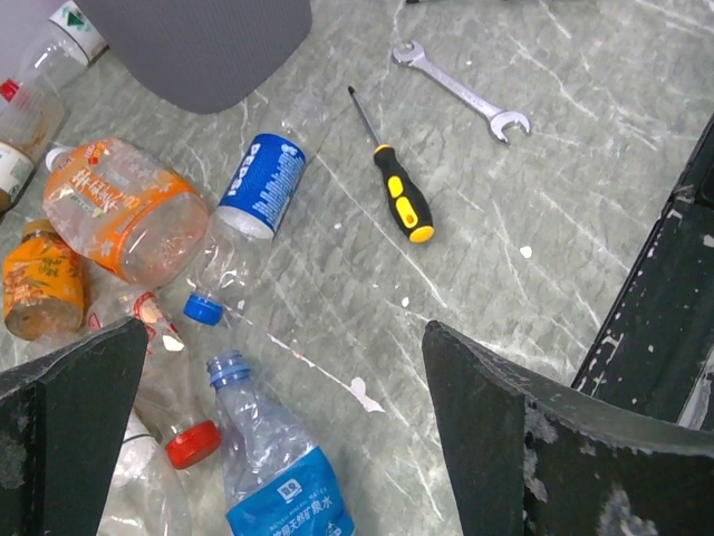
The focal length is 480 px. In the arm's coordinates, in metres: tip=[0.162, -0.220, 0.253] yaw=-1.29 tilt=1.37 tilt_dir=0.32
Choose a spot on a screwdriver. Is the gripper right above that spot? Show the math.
Screwdriver: at (409, 209)
Spot straight below the gripper: (357, 439)
Offset right in the picture ≈ 0.055 m
Offset up in the picture ≈ 0.175 m
Picture right, in the arm's axes = (cos(yaw), sin(yaw)) = (cos(-1.29), sin(-1.29)) = (0.277, -0.961)
Picture up, in the arm's axes = (-sin(yaw), cos(yaw)) = (0.961, 0.277)
Move = offset right × picture right + offset up × picture up = 0.055 × (0.277, -0.961) + 0.175 × (0.961, 0.277) = (0.183, -0.004) m
Goal = tip + move = (0.162, -0.220) + (0.183, -0.004) = (0.345, -0.224) m
Distance to move = √(0.183² + (-0.004)²) = 0.183 m
Lined up (within 0.02 m)? 0.183 ≥ 0.02, so no
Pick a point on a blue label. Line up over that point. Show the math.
Blue label: at (266, 179)
Spot straight below the gripper: (357, 439)
Offset right in the picture ≈ -0.063 m
Offset up in the picture ≈ 0.204 m
Picture right, in the arm's axes = (cos(yaw), sin(yaw)) = (cos(-1.29), sin(-1.29)) = (0.277, -0.961)
Picture up, in the arm's axes = (-sin(yaw), cos(yaw)) = (0.961, 0.277)
Move = offset right × picture right + offset up × picture up = -0.063 × (0.277, -0.961) + 0.204 × (0.961, 0.277) = (0.179, 0.117) m
Goal = tip + move = (0.162, -0.220) + (0.179, 0.117) = (0.341, -0.103) m
Distance to move = √(0.179² + 0.117²) = 0.214 m
Lined up to begin with (within 0.02 m)? 0.214 ≥ 0.02, so no
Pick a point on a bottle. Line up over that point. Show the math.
Bottle: at (285, 145)
Spot straight below the gripper: (357, 439)
Offset right in the picture ≈ -0.045 m
Offset up in the picture ≈ 0.236 m
Picture right, in the arm's axes = (cos(yaw), sin(yaw)) = (cos(-1.29), sin(-1.29)) = (0.277, -0.961)
Picture up, in the arm's axes = (-sin(yaw), cos(yaw)) = (0.961, 0.277)
Move = offset right × picture right + offset up × picture up = -0.045 × (0.277, -0.961) + 0.236 × (0.961, 0.277) = (0.214, 0.109) m
Goal = tip + move = (0.162, -0.220) + (0.214, 0.109) = (0.376, -0.111) m
Distance to move = √(0.214² + 0.109²) = 0.240 m
Lined up to begin with (within 0.02 m)? 0.240 ≥ 0.02, so no
